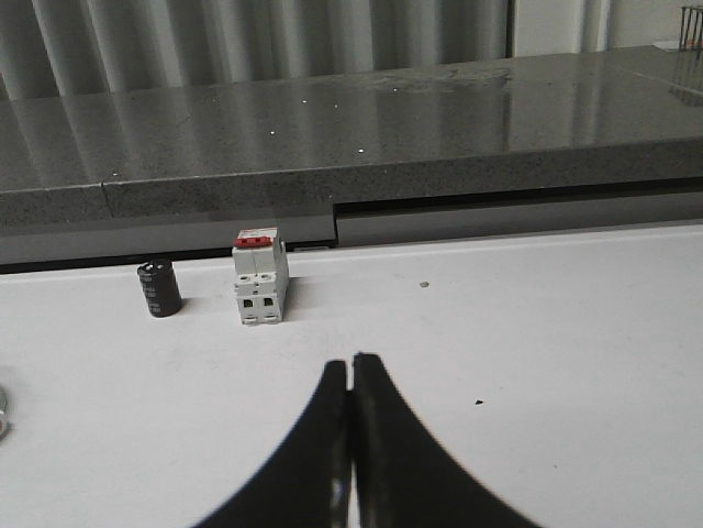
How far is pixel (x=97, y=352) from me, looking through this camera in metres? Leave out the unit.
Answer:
0.458
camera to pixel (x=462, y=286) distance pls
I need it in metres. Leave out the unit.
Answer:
0.502
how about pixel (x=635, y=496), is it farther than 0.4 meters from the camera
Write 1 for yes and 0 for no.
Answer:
0
